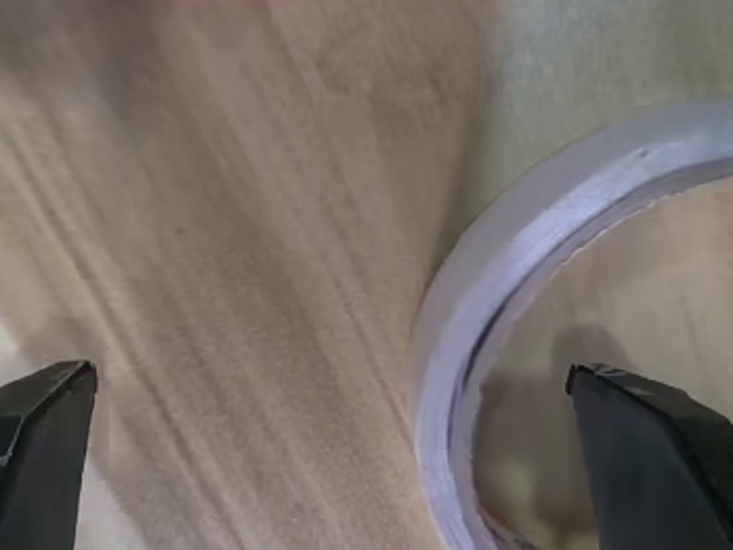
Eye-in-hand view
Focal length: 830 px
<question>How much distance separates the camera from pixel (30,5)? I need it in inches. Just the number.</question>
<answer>4.2</answer>
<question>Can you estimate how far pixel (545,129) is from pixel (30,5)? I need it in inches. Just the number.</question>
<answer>2.8</answer>
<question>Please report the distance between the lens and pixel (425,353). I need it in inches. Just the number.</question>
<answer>4.7</answer>
